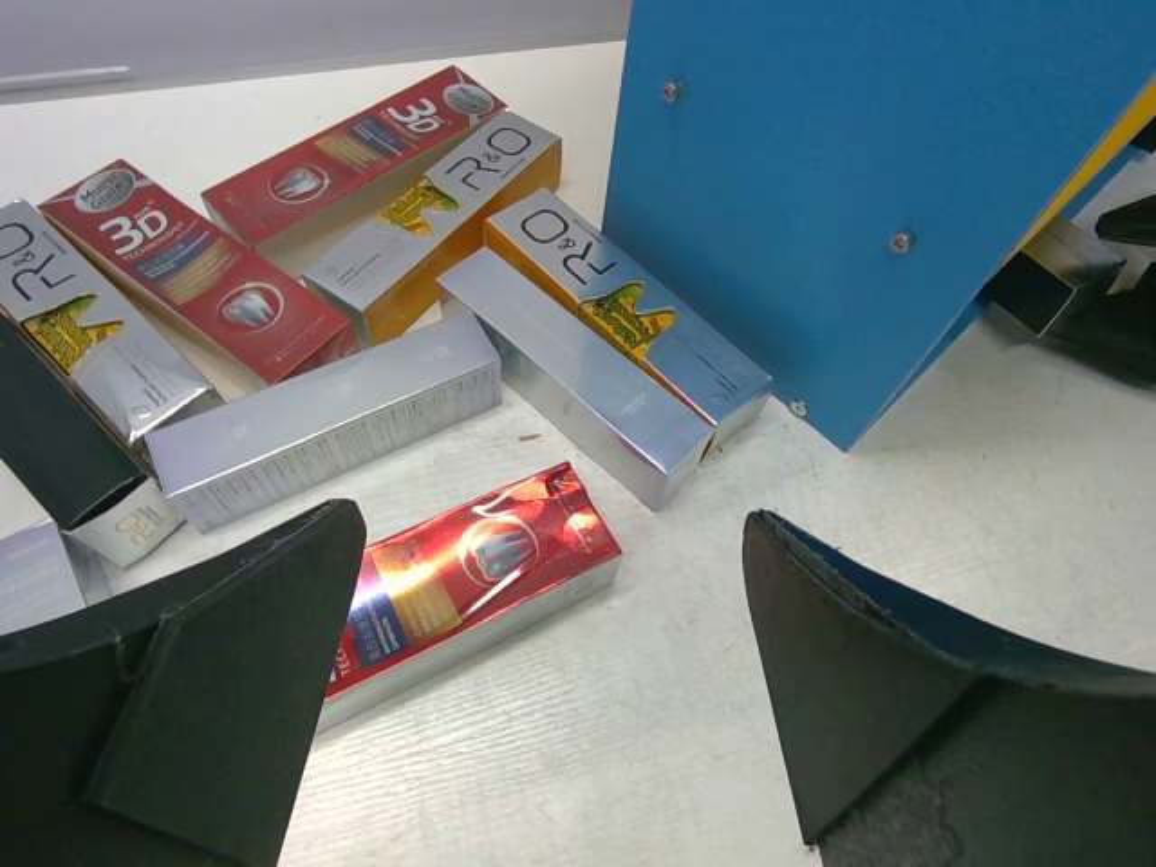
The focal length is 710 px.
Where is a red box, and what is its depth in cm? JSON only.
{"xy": [183, 270], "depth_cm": 38.4}
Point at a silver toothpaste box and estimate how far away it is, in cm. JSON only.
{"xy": [235, 459], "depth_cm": 32.5}
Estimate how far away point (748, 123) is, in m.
0.315
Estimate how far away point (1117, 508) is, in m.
0.392
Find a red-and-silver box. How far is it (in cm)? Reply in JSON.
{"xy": [291, 206], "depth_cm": 41.1}
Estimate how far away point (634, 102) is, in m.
0.357
